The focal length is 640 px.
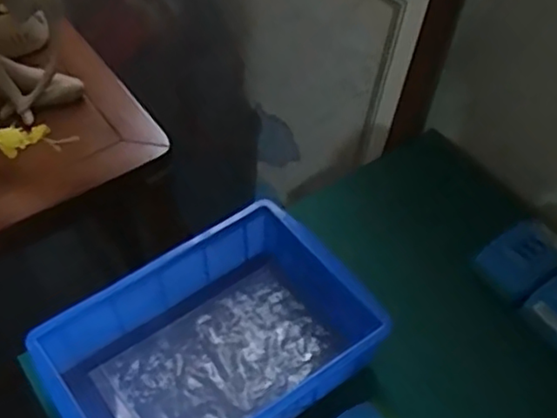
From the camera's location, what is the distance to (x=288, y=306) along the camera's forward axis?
0.694 meters

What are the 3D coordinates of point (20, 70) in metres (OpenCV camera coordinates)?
(-0.368, -0.196, 0.925)

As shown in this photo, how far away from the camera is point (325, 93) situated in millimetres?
1037

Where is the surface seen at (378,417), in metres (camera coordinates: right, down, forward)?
(0.095, 0.199, 0.602)

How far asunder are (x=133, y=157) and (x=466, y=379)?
50.5cm

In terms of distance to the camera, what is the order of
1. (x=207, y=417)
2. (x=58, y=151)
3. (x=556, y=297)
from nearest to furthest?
1. (x=207, y=417)
2. (x=556, y=297)
3. (x=58, y=151)

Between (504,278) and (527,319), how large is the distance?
50 millimetres

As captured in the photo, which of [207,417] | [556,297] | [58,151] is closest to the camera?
[207,417]

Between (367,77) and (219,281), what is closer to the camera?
(219,281)

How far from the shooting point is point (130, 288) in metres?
0.631

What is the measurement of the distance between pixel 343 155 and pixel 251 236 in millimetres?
360

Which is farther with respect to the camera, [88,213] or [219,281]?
[88,213]

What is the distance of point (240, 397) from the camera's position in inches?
24.51

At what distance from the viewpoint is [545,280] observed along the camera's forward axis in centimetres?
70.7

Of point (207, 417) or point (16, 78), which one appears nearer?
point (207, 417)

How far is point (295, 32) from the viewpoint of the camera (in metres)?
1.023

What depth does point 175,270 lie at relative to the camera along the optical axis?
0.661m

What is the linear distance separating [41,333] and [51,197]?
300mm

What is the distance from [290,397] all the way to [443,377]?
0.763 feet

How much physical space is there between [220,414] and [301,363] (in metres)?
0.098

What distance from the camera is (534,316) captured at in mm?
700

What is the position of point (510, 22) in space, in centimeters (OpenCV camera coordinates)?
(25.2, -20.1, 73.9)

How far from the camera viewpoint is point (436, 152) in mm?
856
